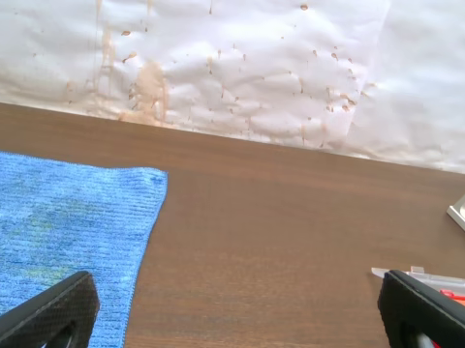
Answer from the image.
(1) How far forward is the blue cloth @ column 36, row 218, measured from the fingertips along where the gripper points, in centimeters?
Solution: I'd say 19.7 centimeters.
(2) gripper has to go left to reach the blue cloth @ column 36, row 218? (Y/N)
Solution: Y
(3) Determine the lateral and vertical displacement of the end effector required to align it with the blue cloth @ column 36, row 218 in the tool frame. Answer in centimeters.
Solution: Go 22.4 centimeters to the left and 12.0 centimeters down.
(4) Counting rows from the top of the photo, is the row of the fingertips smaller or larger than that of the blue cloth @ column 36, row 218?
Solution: The row number is larger for the fingertips.
